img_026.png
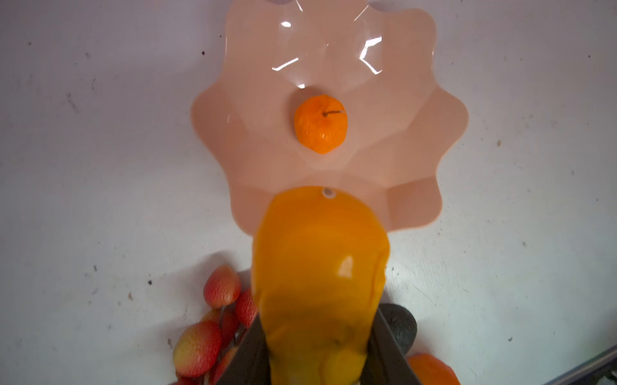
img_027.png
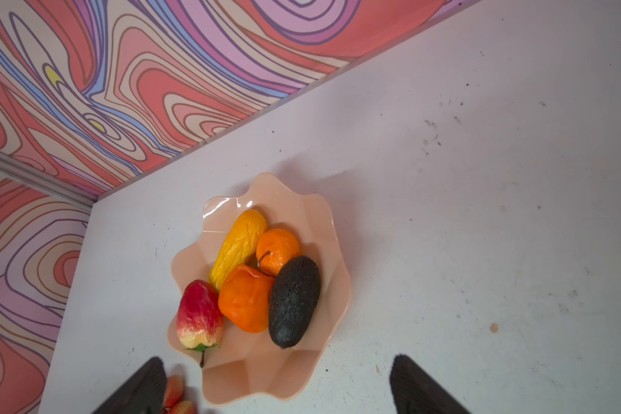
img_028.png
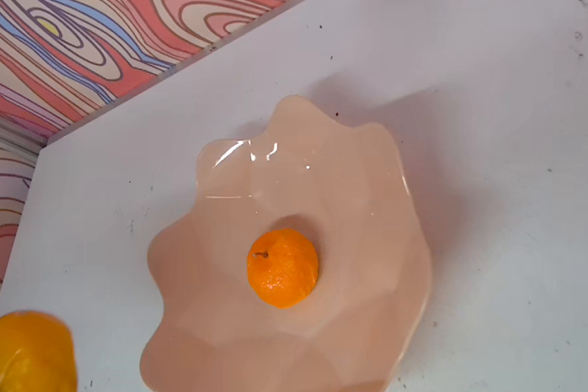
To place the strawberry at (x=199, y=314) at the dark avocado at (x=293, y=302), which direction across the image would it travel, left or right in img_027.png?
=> Right
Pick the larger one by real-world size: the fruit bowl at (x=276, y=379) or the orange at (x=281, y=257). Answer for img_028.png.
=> The fruit bowl
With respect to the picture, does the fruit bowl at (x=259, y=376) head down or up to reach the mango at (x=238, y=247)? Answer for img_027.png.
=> Up
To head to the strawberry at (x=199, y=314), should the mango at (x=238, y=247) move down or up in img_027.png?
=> Down
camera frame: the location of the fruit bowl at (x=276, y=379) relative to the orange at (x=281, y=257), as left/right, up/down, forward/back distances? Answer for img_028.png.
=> 0.3 centimetres to the left, 8.5 centimetres down, 0.7 centimetres back
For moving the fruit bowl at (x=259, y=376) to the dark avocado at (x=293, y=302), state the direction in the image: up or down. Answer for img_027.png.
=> Up
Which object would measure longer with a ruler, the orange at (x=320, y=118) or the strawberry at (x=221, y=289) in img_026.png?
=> The orange
